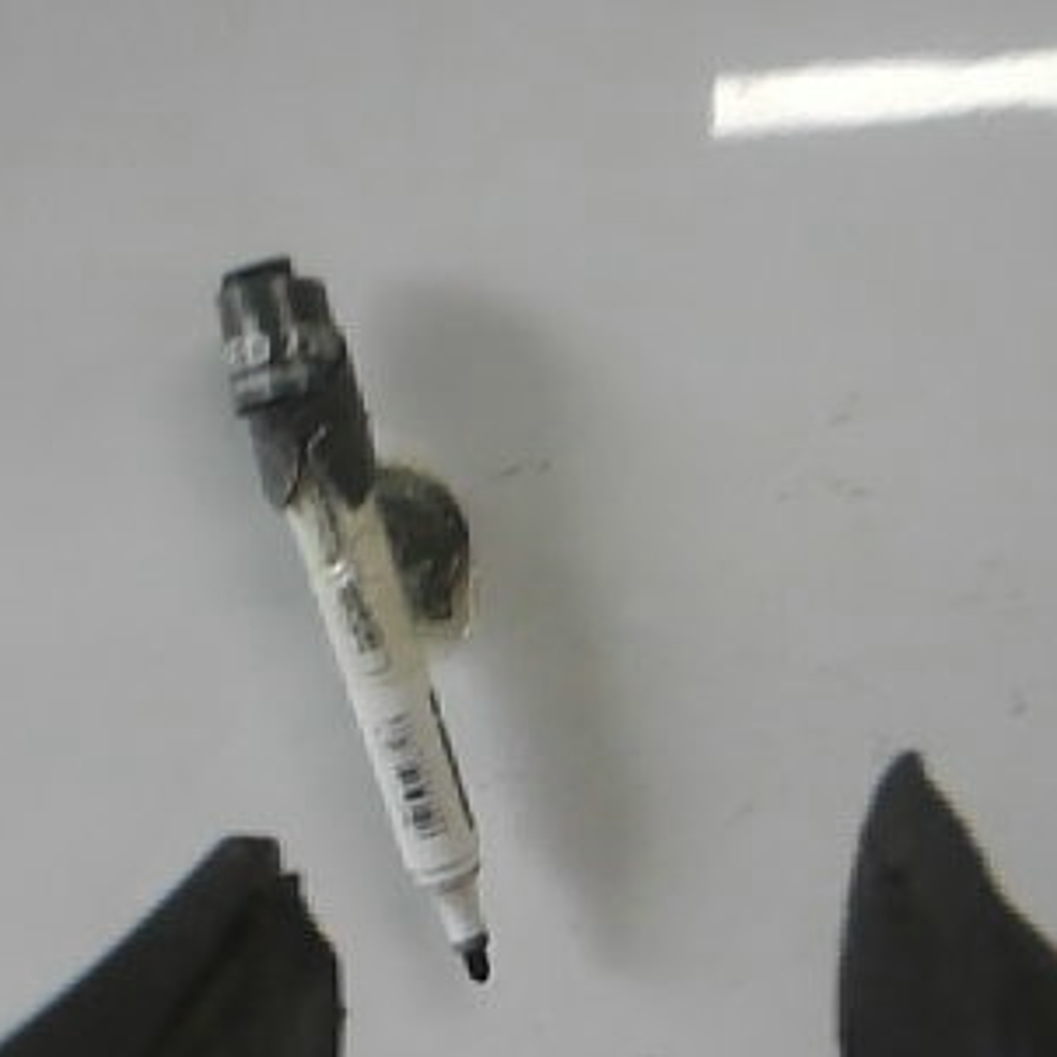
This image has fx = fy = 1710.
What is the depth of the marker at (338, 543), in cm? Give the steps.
True size ≈ 13.3 cm
Edge pixels: (258, 262), (455, 952)
Apparent size = √((455 − 258)² + (952 − 262)²) = 718 px
Depth = focal length × true size / apparent size = 1710 × 13.3 / 718 = 31.7 cm
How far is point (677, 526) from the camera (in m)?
0.326
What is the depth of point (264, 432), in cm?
29.7
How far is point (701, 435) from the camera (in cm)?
32.3
